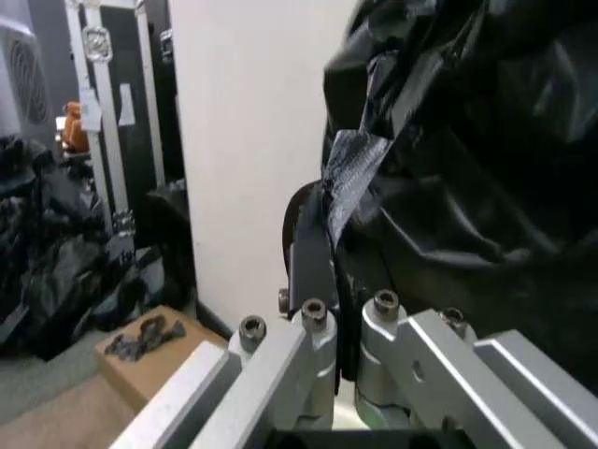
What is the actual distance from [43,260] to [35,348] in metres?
0.209

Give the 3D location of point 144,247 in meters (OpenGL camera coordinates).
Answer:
(-0.596, -0.064, -1.194)

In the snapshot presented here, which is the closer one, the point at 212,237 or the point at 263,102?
the point at 263,102

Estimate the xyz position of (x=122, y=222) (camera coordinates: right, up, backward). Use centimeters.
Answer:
(-64.9, 1.0, -113.5)

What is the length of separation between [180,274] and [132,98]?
20.87 inches

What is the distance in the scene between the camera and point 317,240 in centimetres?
12.2

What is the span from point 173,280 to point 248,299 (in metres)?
0.341

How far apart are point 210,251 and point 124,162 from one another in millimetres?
563

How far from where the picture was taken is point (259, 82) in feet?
1.717

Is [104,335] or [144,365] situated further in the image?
[104,335]

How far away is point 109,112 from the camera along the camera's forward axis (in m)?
1.048

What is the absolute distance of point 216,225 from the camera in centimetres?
73.8

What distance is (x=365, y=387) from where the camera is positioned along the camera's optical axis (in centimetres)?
9.2

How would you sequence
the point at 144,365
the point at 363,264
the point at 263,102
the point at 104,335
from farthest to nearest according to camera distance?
the point at 104,335
the point at 144,365
the point at 263,102
the point at 363,264

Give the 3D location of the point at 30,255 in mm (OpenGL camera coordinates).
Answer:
(-816, -70, -927)

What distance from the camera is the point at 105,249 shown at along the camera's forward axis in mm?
983

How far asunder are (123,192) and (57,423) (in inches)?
25.84

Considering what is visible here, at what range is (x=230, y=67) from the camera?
583 millimetres

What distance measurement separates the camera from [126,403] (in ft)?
2.164

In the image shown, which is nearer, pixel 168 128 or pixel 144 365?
pixel 144 365

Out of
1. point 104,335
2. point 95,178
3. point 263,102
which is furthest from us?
point 95,178

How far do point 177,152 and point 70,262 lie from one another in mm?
482

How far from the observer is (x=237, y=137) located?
1.981ft
